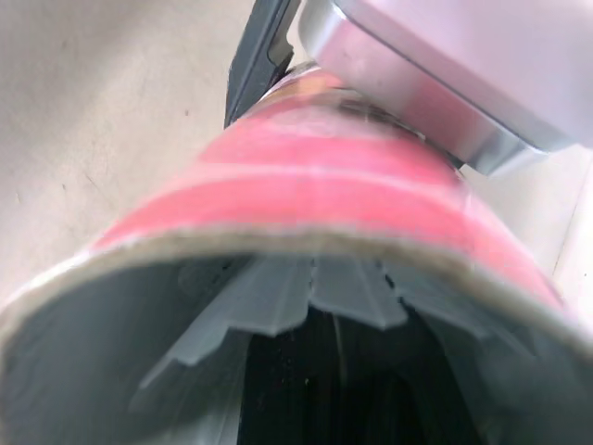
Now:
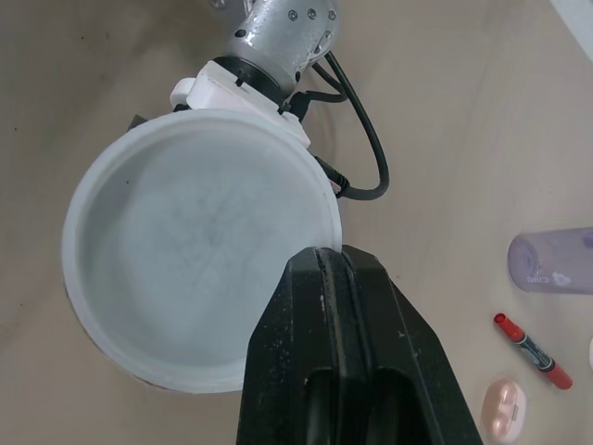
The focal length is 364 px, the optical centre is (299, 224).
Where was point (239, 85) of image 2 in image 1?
moved
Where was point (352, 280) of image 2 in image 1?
on the gripper
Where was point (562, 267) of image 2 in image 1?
out of view
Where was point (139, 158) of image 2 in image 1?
moved
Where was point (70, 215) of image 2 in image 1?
moved
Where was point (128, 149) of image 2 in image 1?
moved
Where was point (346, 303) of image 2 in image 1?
on the gripper
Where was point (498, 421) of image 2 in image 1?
out of view
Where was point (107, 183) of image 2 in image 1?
moved
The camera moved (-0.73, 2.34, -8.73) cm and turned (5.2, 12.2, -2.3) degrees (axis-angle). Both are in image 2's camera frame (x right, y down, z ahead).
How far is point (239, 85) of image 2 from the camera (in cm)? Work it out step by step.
Match in image 1: it moved, so can't triangulate
Estimated depth ≈ 17.8 cm
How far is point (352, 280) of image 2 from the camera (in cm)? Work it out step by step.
Match in image 1: it moves with the camera, so can't triangulate
Estimated depth ≈ 7.2 cm
